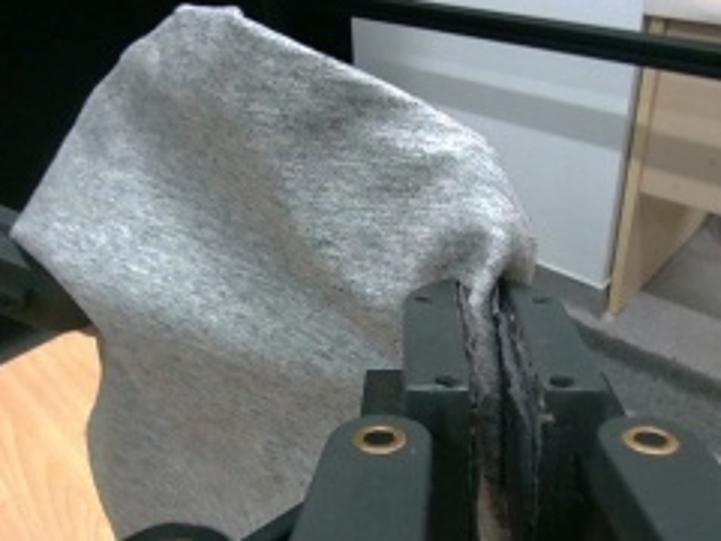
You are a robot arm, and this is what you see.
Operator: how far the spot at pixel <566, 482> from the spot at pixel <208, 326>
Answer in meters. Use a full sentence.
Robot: The segment joining the spot at pixel <566, 482> and the spot at pixel <208, 326> has a length of 0.115 metres.
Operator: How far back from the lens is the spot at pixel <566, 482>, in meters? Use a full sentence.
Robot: The depth at the spot at pixel <566, 482> is 0.077 metres.
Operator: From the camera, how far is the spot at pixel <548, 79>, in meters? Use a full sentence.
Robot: Seen from the camera, the spot at pixel <548, 79> lies at a depth of 1.329 metres.
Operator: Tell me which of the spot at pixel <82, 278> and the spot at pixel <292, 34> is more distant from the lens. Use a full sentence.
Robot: When the spot at pixel <82, 278> and the spot at pixel <292, 34> are compared by camera distance, the farther is the spot at pixel <292, 34>.
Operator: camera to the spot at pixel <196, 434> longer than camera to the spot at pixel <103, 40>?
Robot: no
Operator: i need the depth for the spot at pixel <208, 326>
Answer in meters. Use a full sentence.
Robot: The z-distance from the camera to the spot at pixel <208, 326> is 0.172 metres.
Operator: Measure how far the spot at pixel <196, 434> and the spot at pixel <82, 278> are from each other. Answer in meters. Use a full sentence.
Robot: The Euclidean distance from the spot at pixel <196, 434> to the spot at pixel <82, 278> measures 0.053 metres.
